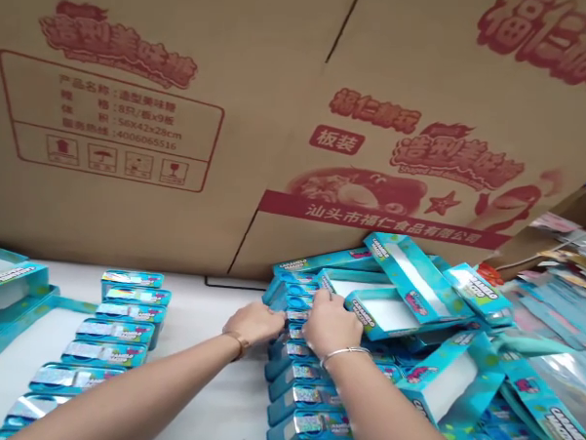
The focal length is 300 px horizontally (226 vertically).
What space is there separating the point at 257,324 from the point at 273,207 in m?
0.244

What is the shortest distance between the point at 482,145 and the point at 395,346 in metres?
0.427

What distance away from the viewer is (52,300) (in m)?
0.414

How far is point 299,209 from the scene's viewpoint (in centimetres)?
52.0

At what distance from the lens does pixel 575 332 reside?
666 millimetres

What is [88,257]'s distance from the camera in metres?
0.505

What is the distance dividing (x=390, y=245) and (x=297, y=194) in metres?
0.254

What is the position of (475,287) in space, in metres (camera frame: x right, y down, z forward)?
(0.242, 0.120, 0.418)

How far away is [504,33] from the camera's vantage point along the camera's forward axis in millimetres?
385

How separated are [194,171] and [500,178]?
19.73 inches

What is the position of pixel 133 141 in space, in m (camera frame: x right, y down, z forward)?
(-0.207, -0.135, 0.391)

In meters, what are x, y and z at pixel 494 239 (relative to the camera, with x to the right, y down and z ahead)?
(0.418, 0.056, 0.672)

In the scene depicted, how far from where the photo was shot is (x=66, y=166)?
0.399 m

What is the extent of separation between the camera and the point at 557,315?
71.3 cm

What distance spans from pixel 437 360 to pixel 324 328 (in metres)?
0.159

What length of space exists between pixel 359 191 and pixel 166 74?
0.334 metres

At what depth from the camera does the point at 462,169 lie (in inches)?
20.56

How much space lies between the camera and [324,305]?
42.1 cm
